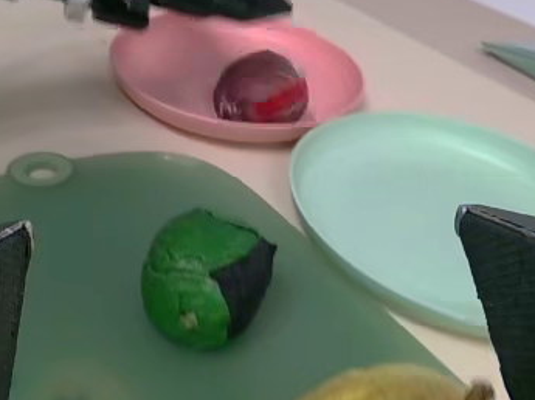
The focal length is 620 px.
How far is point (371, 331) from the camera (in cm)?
28.0
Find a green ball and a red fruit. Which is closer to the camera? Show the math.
Green ball: at (208, 264), depth: about 24.2 cm
Red fruit: at (259, 89), depth: about 39.3 cm
Comparison: 24.2 < 39.3
Closer to the camera: green ball
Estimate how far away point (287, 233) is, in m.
0.331
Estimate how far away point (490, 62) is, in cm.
55.9
